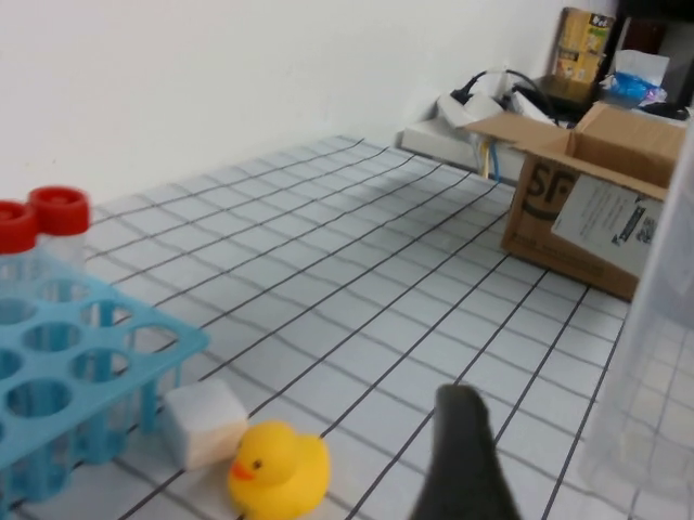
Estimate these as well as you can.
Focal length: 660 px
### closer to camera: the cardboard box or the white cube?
the white cube

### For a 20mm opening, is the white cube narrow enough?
no

